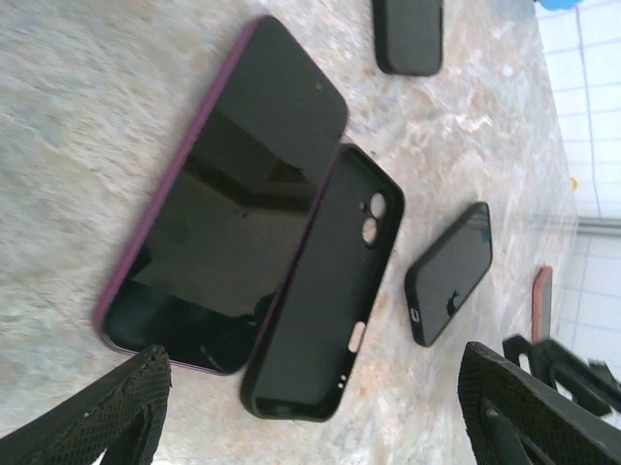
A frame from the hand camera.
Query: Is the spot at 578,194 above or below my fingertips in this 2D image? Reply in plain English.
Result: In the 2D image, the spot at 578,194 is above the fingertips.
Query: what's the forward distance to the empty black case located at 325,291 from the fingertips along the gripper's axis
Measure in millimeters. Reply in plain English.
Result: Measured along the approach axis, the fingertips are short of the empty black case located at 325,291 by 104mm.
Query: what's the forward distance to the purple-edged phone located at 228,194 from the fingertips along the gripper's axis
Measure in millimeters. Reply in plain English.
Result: Measured along the approach axis, the fingertips are short of the purple-edged phone located at 228,194 by 73mm.
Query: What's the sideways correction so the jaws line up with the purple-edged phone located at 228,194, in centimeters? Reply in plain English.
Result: In the left-right direction, the purple-edged phone located at 228,194 is displaced from the claw by 3.4cm left.
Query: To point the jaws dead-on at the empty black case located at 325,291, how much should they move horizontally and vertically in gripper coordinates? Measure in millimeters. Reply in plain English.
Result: The in-plane displacement from the gripper axis to the empty black case located at 325,291 amounts to 7mm right and 52mm down.
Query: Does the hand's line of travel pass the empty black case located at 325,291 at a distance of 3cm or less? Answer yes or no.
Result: No.
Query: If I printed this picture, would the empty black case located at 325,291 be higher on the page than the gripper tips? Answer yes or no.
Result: Yes.
